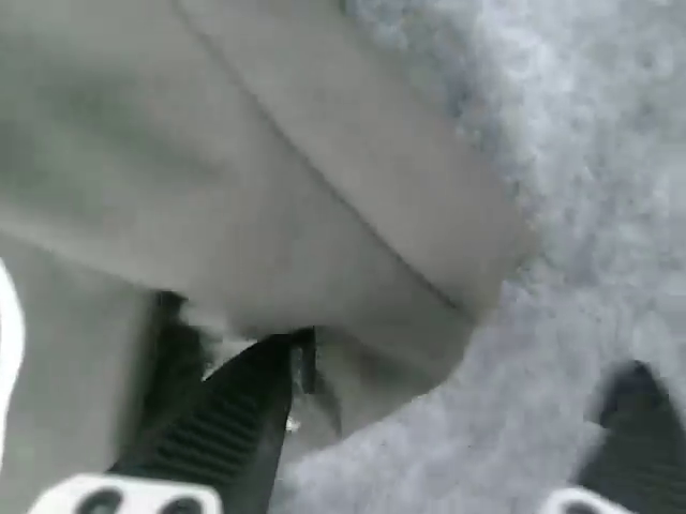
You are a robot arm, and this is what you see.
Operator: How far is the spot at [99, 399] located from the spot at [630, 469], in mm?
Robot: 114 millimeters.
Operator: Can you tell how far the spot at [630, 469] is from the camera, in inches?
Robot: 3.0 inches.
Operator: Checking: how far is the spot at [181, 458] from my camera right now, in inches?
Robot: 3.2 inches.
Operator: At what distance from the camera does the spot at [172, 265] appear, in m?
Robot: 0.111 meters.
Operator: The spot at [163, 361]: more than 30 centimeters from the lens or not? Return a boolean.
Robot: False
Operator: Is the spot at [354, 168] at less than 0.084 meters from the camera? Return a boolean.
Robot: False
